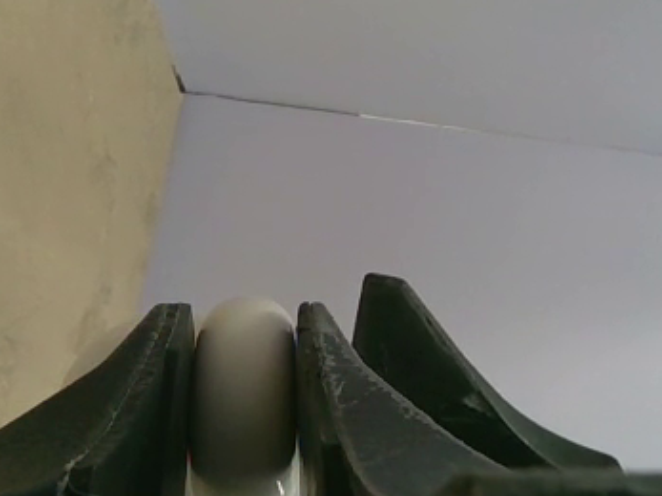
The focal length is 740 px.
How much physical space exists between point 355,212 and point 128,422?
2.546 ft

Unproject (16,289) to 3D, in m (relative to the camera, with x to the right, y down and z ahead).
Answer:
(-0.194, 0.025, 0.446)

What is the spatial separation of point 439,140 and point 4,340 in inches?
23.03

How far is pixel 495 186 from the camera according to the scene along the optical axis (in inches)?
34.57

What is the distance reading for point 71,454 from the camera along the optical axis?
0.247 feet

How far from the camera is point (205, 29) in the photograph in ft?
2.428

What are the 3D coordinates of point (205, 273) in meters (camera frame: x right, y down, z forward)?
(-0.141, 0.028, 0.823)

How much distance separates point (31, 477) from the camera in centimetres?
6.8

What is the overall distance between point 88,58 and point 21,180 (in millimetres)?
126

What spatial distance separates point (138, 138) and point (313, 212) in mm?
245

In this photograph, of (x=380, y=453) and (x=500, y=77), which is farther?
(x=500, y=77)

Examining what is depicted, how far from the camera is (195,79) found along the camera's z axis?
2.784 feet

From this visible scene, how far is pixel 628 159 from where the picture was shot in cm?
89.5

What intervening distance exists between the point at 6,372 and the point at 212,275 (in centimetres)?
37.9

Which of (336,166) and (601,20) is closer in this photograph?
(601,20)

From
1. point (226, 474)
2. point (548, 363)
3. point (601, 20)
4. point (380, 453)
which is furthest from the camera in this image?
point (548, 363)

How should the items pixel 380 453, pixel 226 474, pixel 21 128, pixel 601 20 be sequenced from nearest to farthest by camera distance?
pixel 380 453
pixel 226 474
pixel 21 128
pixel 601 20

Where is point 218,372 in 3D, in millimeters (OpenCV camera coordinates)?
(-21, 23, 137)

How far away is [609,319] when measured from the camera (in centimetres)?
84.5

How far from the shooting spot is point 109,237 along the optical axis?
2.078 ft

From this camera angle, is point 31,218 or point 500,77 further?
point 500,77

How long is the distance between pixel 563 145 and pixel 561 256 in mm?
137

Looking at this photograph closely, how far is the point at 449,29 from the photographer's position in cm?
69.8
